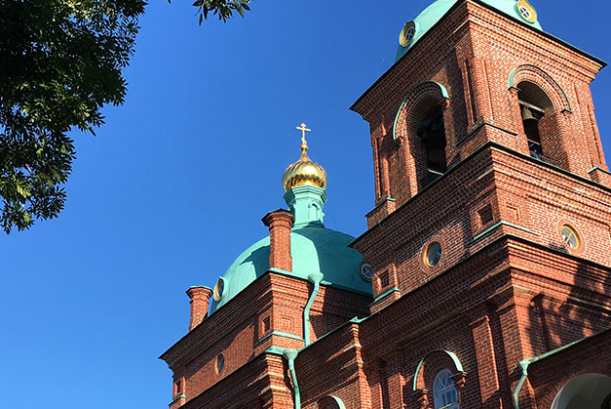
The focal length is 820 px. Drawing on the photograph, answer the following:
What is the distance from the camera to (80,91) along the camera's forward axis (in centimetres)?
791

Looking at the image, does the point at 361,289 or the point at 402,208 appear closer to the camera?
the point at 402,208

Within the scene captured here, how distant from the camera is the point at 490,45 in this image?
18.2 meters

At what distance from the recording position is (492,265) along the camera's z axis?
1452 cm

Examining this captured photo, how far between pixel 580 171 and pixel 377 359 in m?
5.99

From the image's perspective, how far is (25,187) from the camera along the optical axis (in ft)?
27.2

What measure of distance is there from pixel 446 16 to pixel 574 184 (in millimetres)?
4712

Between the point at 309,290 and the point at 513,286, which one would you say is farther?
the point at 309,290

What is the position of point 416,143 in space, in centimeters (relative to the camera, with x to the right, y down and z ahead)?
(256, -139, 1906)

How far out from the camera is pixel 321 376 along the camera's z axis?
18.3 m

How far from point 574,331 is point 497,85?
5.62m

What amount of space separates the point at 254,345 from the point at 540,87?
927cm

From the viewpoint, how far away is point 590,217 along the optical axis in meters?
17.0

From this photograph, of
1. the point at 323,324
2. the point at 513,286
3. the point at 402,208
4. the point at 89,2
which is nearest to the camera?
the point at 89,2

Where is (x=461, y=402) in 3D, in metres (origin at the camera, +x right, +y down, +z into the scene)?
(2.76, 3.51, 14.51)

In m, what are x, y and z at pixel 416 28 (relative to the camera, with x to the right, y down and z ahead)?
(2.66, -4.22, 19.93)

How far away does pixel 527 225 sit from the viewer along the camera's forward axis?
15.7 meters

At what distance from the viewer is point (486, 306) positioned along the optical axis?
14459 millimetres

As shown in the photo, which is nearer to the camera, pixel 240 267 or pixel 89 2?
pixel 89 2

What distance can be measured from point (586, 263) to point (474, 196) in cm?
238

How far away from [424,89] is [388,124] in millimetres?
1394

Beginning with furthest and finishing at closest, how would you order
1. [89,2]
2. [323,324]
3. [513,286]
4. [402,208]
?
1. [323,324]
2. [402,208]
3. [513,286]
4. [89,2]

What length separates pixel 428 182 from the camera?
18873 mm
